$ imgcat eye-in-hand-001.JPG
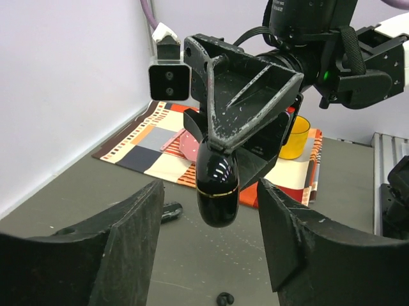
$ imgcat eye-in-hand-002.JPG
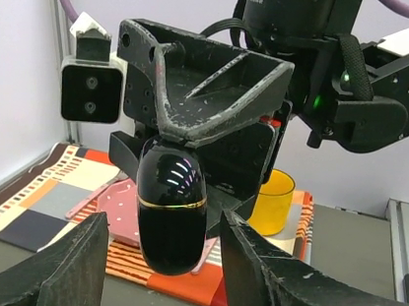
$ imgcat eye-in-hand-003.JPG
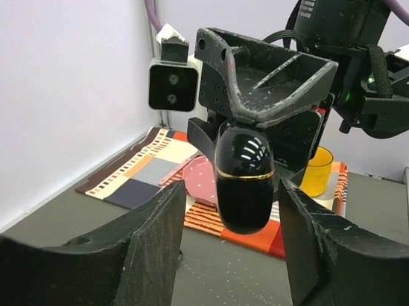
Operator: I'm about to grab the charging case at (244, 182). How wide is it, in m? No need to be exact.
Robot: Best guess: 0.02 metres.
